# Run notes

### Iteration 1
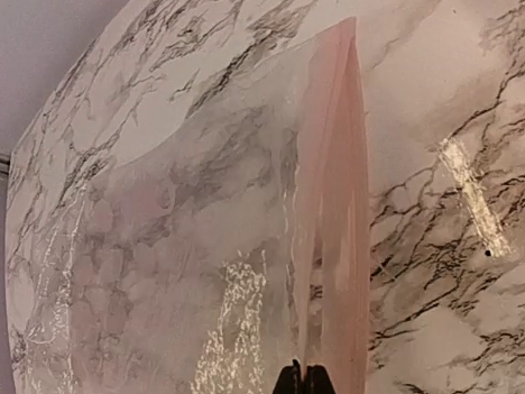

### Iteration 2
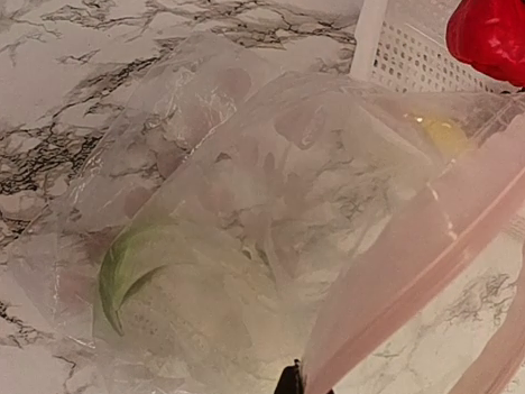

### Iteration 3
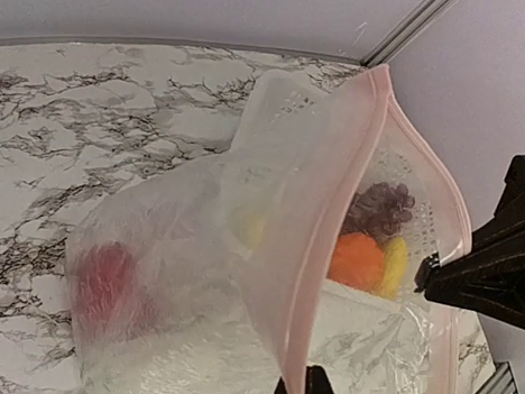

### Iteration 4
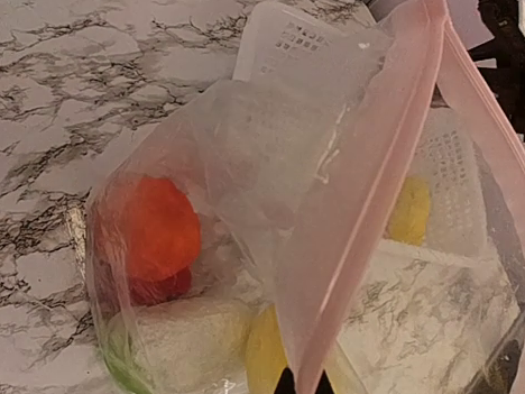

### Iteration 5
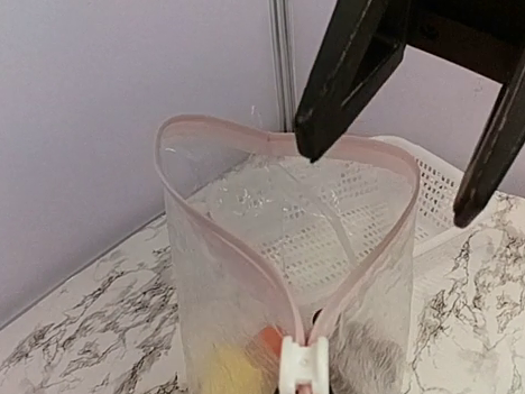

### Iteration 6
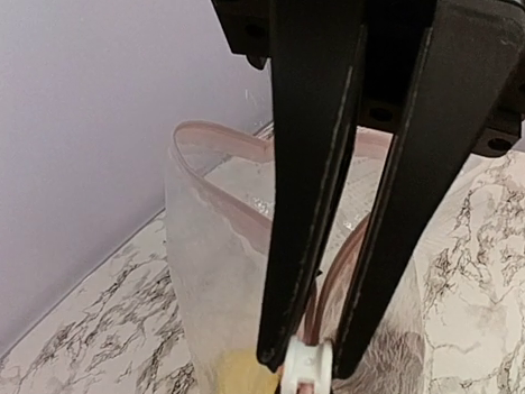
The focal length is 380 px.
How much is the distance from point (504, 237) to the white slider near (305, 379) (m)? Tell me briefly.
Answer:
Just about 0.510 meters.
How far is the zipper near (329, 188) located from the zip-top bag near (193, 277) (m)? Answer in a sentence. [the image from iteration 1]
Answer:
It comes to 0.106 meters.
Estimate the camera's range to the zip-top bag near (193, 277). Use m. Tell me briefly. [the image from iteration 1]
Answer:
0.236 meters, roughly.
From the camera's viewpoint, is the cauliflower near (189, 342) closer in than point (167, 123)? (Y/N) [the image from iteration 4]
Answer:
Y
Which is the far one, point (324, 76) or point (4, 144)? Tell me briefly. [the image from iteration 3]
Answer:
Farther: point (324, 76)
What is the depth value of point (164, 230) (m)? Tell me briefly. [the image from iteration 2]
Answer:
Close to 0.261 meters.
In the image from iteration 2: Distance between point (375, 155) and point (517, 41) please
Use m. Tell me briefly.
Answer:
approx 0.150 meters
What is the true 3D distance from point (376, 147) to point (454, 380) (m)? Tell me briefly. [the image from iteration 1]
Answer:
Just about 0.117 meters.
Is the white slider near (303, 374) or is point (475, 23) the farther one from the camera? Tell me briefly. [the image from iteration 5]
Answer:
Point (475, 23), I'd say.
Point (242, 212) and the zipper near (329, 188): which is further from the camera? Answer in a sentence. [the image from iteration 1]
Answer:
Point (242, 212), it's more distant.
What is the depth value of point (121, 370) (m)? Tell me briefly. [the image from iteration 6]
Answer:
Maybe 0.440 meters.
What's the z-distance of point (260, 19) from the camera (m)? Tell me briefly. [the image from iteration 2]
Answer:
Approximately 0.335 meters.
